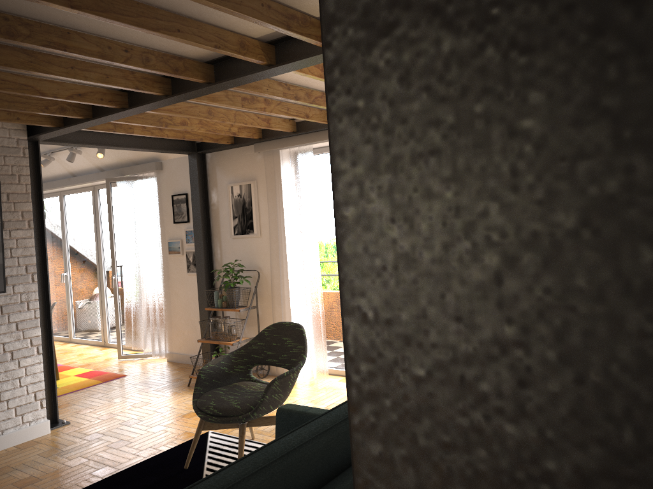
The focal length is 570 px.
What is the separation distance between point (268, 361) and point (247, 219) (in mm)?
2217

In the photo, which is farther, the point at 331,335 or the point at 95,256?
the point at 95,256

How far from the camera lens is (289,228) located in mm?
5472

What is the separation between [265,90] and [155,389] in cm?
335

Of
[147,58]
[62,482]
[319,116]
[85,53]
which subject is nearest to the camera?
[85,53]

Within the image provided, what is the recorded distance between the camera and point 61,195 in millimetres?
8347

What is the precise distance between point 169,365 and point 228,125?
9.82 feet

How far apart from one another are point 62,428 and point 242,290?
209cm

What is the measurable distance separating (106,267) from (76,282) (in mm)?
811

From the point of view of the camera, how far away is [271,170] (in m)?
5.62

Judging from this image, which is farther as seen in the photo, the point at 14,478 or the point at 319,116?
the point at 319,116

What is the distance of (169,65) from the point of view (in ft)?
10.1

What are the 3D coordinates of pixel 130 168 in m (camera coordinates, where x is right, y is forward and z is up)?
(-2.38, 6.85, 0.63)

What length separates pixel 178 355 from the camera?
6577mm

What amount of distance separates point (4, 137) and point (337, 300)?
3.17 m

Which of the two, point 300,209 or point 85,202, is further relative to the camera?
point 85,202

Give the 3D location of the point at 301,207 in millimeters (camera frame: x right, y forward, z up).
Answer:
(-236, 5423, 128)

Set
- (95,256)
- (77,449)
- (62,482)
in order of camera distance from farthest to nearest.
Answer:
(95,256) > (77,449) > (62,482)

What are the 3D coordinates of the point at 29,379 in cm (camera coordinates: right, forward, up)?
(-231, 439, -123)

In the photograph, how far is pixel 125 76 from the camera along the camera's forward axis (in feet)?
10.8

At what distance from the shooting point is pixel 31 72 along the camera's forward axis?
2876 mm

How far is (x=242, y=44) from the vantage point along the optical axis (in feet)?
9.34

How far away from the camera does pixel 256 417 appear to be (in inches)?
132
